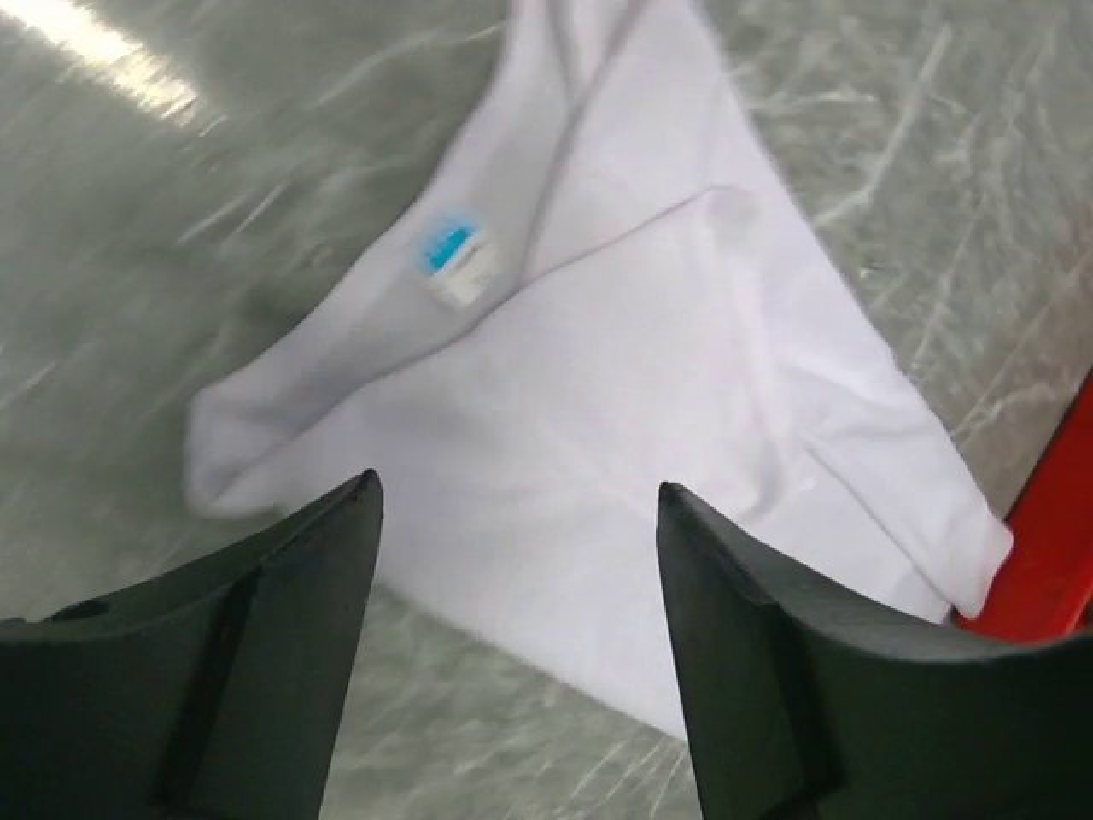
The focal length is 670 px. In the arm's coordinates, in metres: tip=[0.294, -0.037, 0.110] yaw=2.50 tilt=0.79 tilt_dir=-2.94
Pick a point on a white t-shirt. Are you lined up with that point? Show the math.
White t-shirt: at (605, 311)
Going straight down, the gripper lands at: (365, 386)
Gap right in the image: about 0.100 m
Gap up in the image: about 0.018 m
Image right, in the arm's axes = (cos(yaw), sin(yaw)) = (cos(2.50), sin(2.50)) = (-0.801, 0.598)
Image up, in the arm's axes = (-sin(yaw), cos(yaw)) = (-0.598, -0.801)
Move = gap right * image right + gap up * image up = 0.100 * (-0.801, 0.598) + 0.018 * (-0.598, -0.801) = (-0.091, 0.045) m
Goal = tip + move = (0.294, -0.037) + (-0.091, 0.045) = (0.203, 0.008) m
Distance to move = sqrt((-0.091)^2 + 0.045^2) = 0.102 m
Lined up (within 0.02 m)? 0.102 >= 0.02, so no
